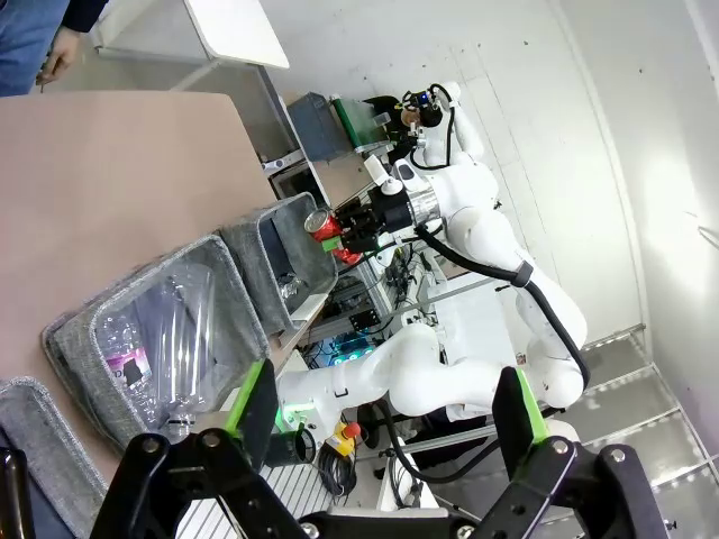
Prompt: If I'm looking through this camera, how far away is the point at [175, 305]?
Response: Maybe 58 centimeters.

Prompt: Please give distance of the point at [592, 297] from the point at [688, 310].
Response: I'd say 119 centimeters.

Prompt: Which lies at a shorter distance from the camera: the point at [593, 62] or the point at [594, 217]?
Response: The point at [593, 62], by the look of it.

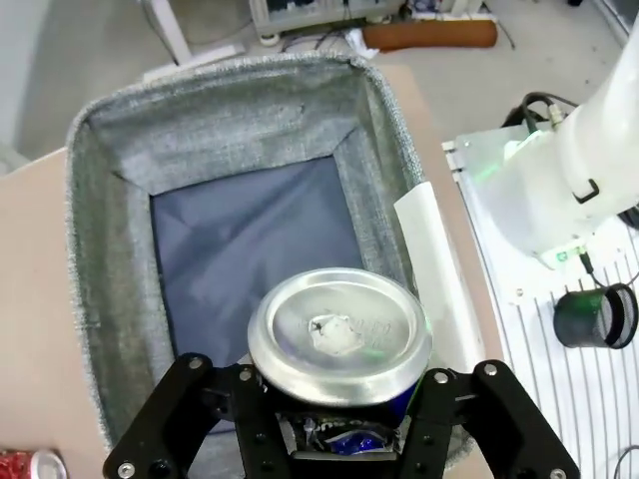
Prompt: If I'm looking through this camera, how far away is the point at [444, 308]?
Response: Maybe 21 centimeters.

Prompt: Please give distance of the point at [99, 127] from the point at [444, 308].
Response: I'd say 26 centimeters.

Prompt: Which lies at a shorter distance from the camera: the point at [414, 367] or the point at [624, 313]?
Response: The point at [414, 367], by the look of it.

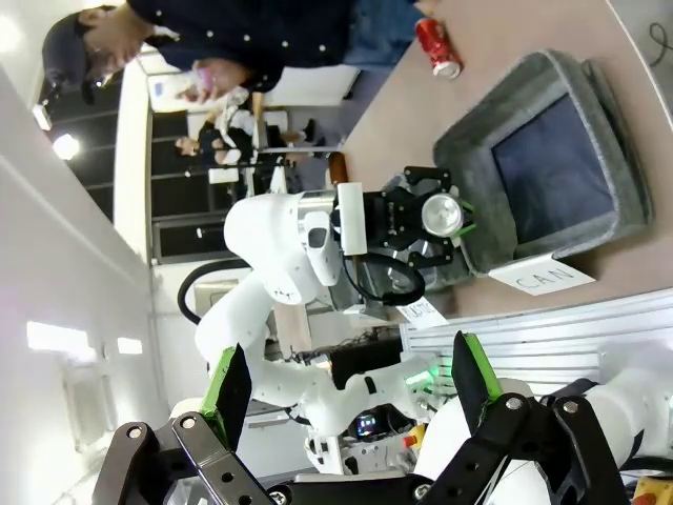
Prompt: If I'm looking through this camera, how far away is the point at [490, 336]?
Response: Maybe 86 centimeters.

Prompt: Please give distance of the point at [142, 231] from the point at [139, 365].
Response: I'd say 236 centimeters.

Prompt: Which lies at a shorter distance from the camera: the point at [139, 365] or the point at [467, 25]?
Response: The point at [467, 25], by the look of it.

